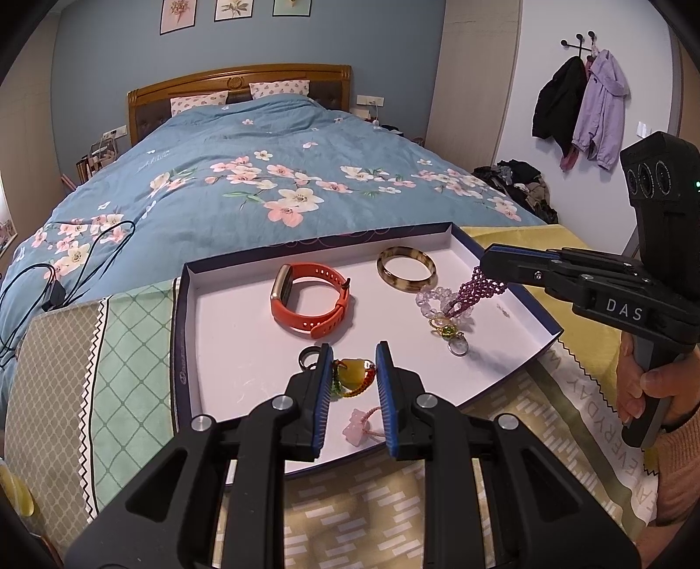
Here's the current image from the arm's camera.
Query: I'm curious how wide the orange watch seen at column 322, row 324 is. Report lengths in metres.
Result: My estimate is 0.061 metres.
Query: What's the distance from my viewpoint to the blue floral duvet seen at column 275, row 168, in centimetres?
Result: Depth: 68.5 centimetres.
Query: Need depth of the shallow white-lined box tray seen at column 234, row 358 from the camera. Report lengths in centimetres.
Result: The shallow white-lined box tray seen at column 234, row 358 sits about 18.2 centimetres away.
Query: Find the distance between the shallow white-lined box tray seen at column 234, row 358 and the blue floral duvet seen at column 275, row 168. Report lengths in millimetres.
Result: approx 639 millimetres
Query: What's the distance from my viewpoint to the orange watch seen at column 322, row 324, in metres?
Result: It's 0.194 metres away.
